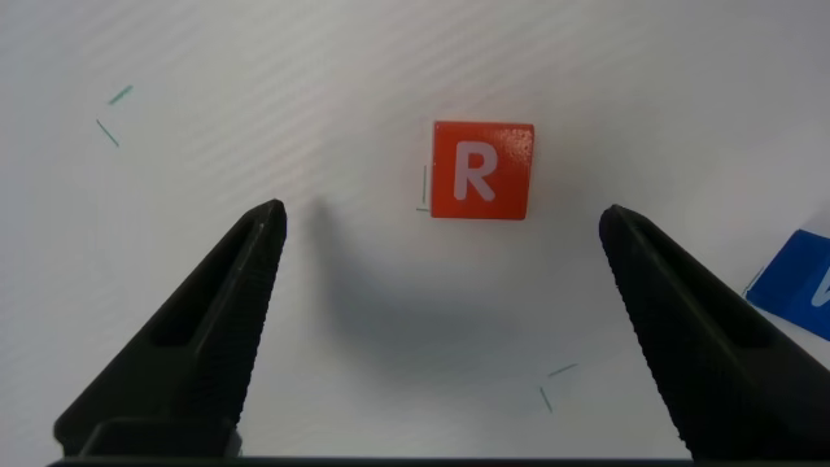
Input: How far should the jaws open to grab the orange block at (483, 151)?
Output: 30 mm
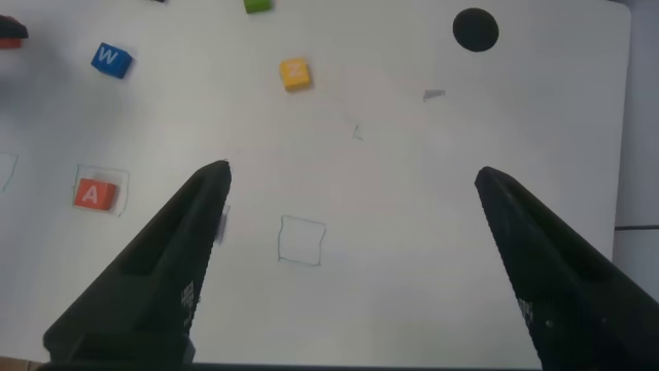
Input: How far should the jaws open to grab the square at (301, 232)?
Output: 47 mm
